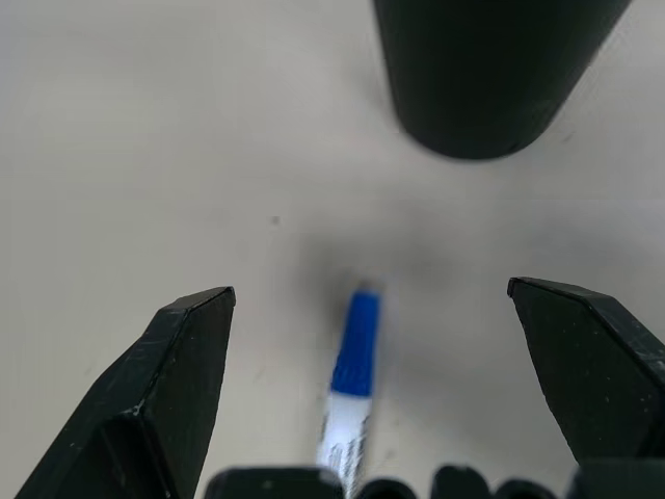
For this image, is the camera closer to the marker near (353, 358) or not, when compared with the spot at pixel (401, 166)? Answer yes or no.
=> yes
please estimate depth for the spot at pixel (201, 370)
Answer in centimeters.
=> That's 7.7 cm.
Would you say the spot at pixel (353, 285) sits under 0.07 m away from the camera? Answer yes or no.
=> no
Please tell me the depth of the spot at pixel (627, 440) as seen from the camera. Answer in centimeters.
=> The camera is 6.4 cm from the spot at pixel (627, 440).
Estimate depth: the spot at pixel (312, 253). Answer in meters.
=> 0.154 m, roughly.
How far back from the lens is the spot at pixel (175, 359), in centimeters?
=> 6.6 cm from the camera.
